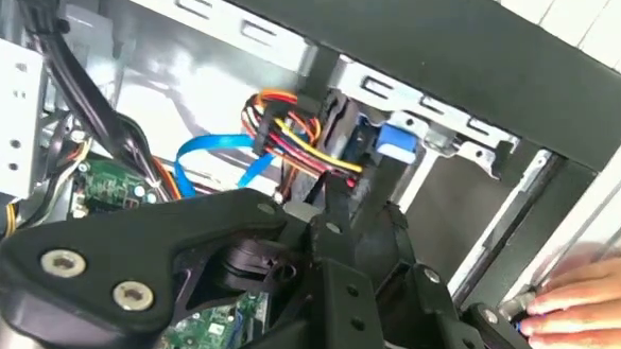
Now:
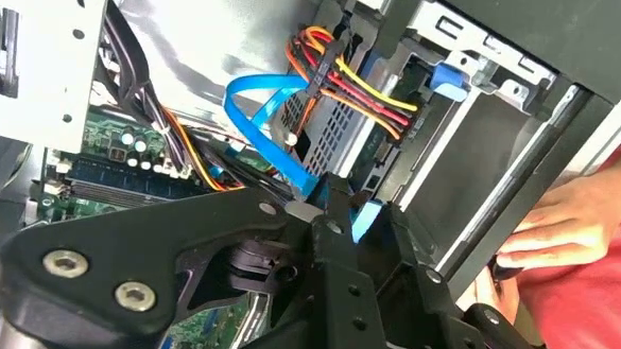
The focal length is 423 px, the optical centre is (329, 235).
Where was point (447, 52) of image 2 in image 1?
[386, 113]
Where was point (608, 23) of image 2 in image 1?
[569, 83]
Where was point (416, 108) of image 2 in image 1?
[361, 169]
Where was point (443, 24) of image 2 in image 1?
[369, 84]
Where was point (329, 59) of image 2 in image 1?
[268, 119]
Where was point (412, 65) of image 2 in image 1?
[361, 126]
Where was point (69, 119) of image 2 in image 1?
[15, 167]
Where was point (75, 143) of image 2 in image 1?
[23, 189]
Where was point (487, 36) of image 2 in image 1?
[423, 97]
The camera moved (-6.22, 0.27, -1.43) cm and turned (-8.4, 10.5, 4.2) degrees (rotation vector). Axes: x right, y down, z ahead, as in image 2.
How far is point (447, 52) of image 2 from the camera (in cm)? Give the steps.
In image 1: (386, 113)
Lens distortion: small
With the camera's turn undone = (386, 113) rotated by (8.4, -10.5, -4.2) degrees = (297, 42)
Disparity in x = 297 - 447 = -150 px
Pixels from centre = 297 - 329 = -32 px
Depth = (focal length × move right - pixels from centre × move ahead) / disparity = (423 × (-6.22) - (-32) × (-1.43)) / (-150) = (-2631.06 - 45.76) / (-150) = -2676.82 / (-150) = 17.8 cm
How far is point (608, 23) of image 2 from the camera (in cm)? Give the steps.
In image 1: (569, 83)
Lens distortion: small
With the camera's turn undone = (569, 83) rotated by (8.4, -10.5, -4.2) degrees = (474, 10)
Disparity in x = 474 - 608 = -134 px
Pixels from centre = 474 - 329 = 145 px
Depth = (focal length × move right - pixels from centre × move ahead) / disparity = (423 × (-6.22) - 145 × (-1.43)) / (-134) = (-2631.06 - (-207.35)) / (-134) = -2423.71 / (-134) = 18.1 cm
